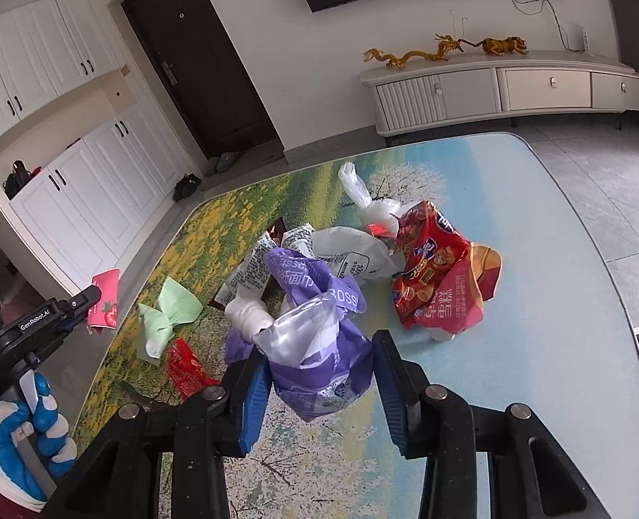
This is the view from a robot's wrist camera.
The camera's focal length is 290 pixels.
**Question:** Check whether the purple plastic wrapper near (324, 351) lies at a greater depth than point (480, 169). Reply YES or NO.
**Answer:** NO

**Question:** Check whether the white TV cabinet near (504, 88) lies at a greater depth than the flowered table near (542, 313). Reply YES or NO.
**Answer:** YES

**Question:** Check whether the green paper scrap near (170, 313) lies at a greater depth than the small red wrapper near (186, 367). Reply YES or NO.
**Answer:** YES

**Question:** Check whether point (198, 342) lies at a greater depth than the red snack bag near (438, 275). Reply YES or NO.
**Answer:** YES

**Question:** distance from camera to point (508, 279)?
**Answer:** 19.0 centimeters

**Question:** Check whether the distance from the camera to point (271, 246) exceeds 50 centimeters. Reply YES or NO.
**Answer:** NO

